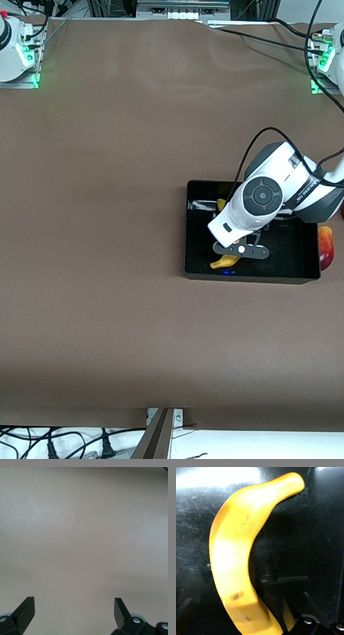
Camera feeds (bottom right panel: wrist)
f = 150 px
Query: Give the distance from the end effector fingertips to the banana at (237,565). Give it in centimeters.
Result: Roughly 6.0cm.
